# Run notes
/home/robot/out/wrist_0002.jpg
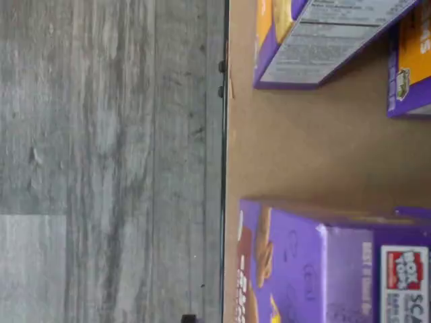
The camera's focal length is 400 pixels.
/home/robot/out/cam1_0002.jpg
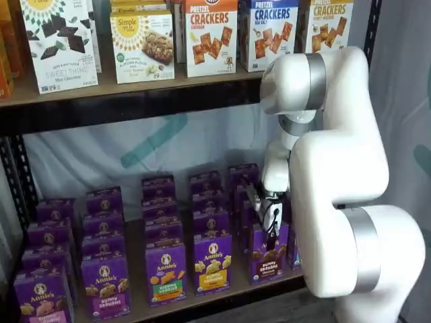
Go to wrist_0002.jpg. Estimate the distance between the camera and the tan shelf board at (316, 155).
31.2 centimetres
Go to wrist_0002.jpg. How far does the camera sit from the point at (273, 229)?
17.1 centimetres
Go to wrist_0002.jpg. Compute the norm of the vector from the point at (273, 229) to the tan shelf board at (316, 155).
15.5 centimetres
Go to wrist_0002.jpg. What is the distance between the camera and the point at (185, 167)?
37.7 centimetres
